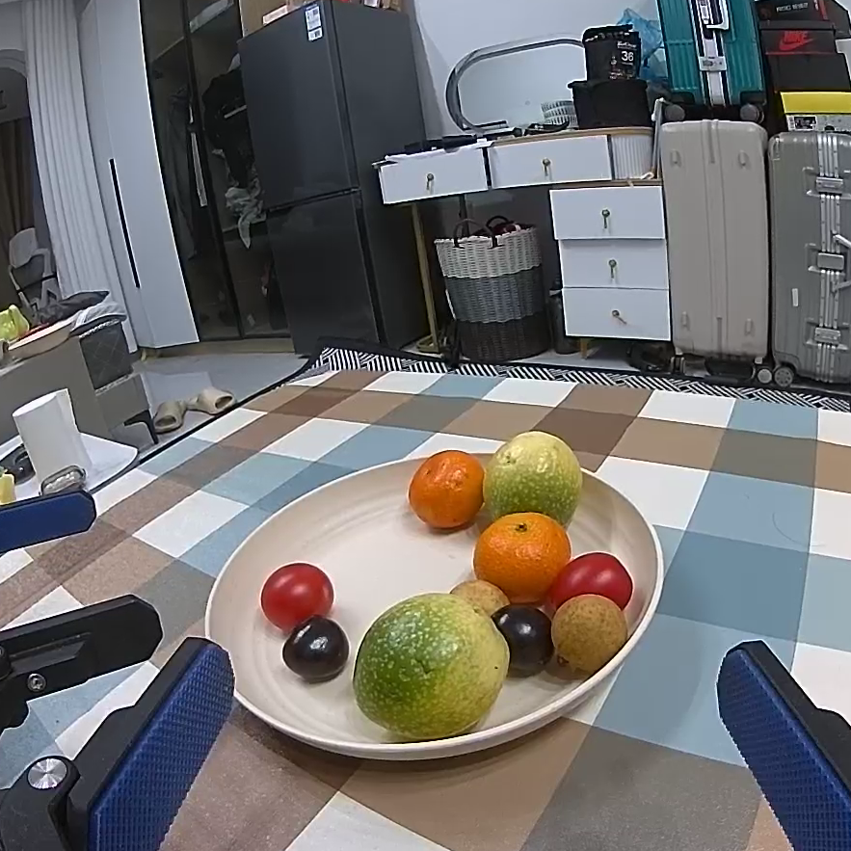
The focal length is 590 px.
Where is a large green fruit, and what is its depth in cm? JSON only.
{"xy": [429, 668], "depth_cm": 17.2}
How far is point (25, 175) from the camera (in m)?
2.917
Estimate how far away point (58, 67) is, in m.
2.151
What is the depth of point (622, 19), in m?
1.460
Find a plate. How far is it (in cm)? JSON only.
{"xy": [359, 529], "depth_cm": 32.0}
